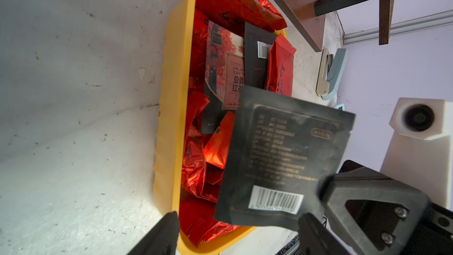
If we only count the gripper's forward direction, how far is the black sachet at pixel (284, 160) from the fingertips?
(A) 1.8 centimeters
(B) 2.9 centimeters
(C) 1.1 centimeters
B

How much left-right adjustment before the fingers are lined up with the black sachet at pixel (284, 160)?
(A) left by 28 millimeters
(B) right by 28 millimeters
B

